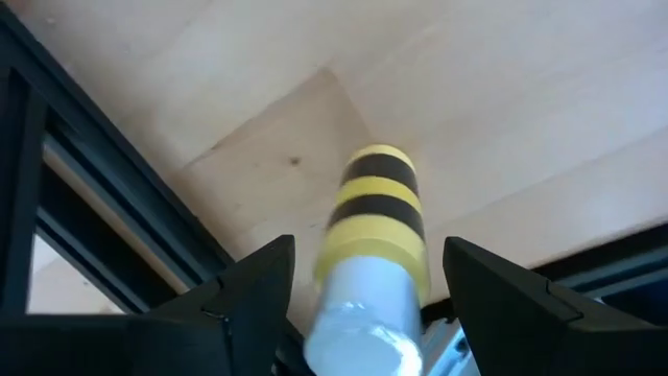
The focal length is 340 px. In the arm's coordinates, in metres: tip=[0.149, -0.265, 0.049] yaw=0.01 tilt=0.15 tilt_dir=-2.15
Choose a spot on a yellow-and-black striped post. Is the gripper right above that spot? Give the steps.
Yellow-and-black striped post: at (375, 213)
Spot straight below the gripper: (368, 250)
Gap right in the picture ≈ 0.001 m
Gap up in the picture ≈ 0.017 m
Picture right, in the arm's axes = (cos(yaw), sin(yaw)) = (cos(0.01), sin(0.01)) = (1.000, 0.010)
Picture up, in the arm's axes = (-sin(yaw), cos(yaw)) = (-0.010, 1.000)
Move = gap right · picture right + gap up · picture up = 0.001 · (1.000, 0.010) + 0.017 · (-0.010, 1.000) = (0.001, 0.017) m
Target = tip + move = (0.149, -0.265) + (0.001, 0.017) = (0.150, -0.248) m
Length of the move = √(0.001² + 0.017²) = 0.017 m
Lined up (within 0.02 m)? 0.017 < 0.02, so yes
